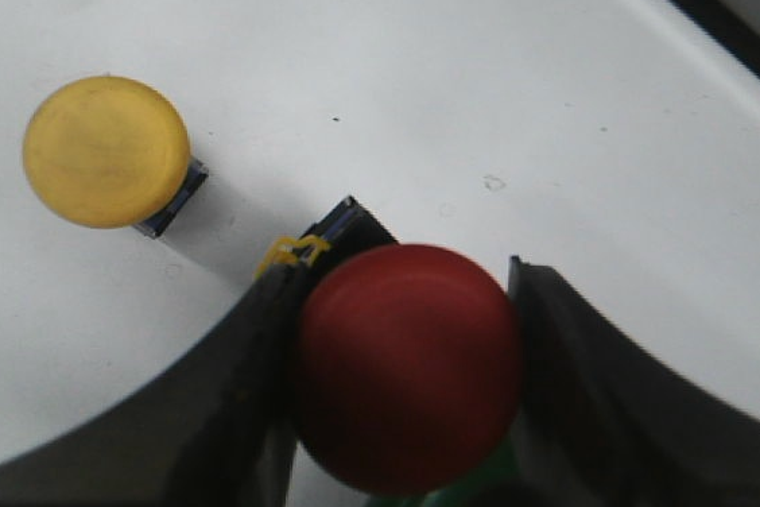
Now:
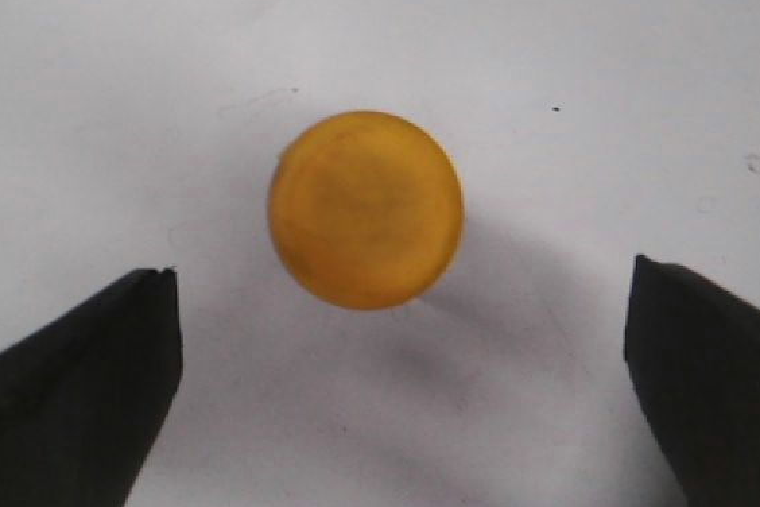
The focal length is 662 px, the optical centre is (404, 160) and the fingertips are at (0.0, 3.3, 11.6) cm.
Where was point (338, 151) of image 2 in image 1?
[86, 103]
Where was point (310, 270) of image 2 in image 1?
[49, 189]
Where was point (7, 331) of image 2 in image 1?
out of view
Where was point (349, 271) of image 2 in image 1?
[81, 194]
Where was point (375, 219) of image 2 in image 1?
[109, 157]
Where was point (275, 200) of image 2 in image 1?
[29, 134]
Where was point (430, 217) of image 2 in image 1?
[155, 162]
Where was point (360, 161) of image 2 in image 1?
[104, 112]
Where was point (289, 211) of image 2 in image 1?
[38, 143]
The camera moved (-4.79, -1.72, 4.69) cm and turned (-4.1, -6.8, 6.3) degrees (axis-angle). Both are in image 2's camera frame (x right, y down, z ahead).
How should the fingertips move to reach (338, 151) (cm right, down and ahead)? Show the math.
Match in image 1: (86, 103)
Lens distortion: small
With the camera's turn undone = (86, 103) rotated by (4.1, 6.8, -6.3) degrees = (169, 89)
Parallax in x = 169 − 338 = -169 px
Pixels from centre = 169 − 404 = -235 px
Depth = (focal length × move right − pixels from centre × move ahead) ÷ parallax = (662 × (-4.79) − (-235) × 4.69) ÷ (-169) = (-3170.98 − (-1102.15)) ÷ (-169) = -2068.83 ÷ (-169) = 12.2 cm
Right of the camera = (x − centre x) × depth ÷ focal length = (338 − 404) × 12.2 ÷ 662 = -1.2 cm
Down from the camera = (y − centre y) × depth ÷ focal length = (151 − 160) × 12.2 ÷ 662 = -0.2 cm
Offset = (right, down, depth) − fingertips = (-1.2, -0.2, 12.2) − (0.0, 3.3, 11.6) = (-1.2, -3.5, 0.6) cm
Is that point where the fingertips would close? no
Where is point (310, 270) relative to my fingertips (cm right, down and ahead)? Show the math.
Match in image 1: (49, 189)
Lens distortion: small
With the camera's turn undone = (49, 189) rotated by (4.1, 6.8, -6.3) degrees = (148, 174)
Parallax in x = 148 − 310 = -162 px
Pixels from centre = 148 − 404 = -256 px
Depth = (focal length × move right − pixels from centre × move ahead) ÷ parallax = (662 × (-4.79) − (-256) × 4.69) ÷ (-162) = (-3170.98 − (-1200.64)) ÷ (-162) = -1970.34 ÷ (-162) = 12.2 cm
Right of the camera = (x − centre x) × depth ÷ focal length = (310 − 404) × 12.2 ÷ 662 = -1.7 cm
Down from the camera = (y − centre y) × depth ÷ focal length = (270 − 160) × 12.2 ÷ 662 = 2.0 cm
Offset = (right, down, depth) − fingertips = (-1.7, 2.0, 12.2) − (0.0, 3.3, 11.6) = (-1.7, -1.3, 0.6) cm
Is that point where the fingertips would close? maybe
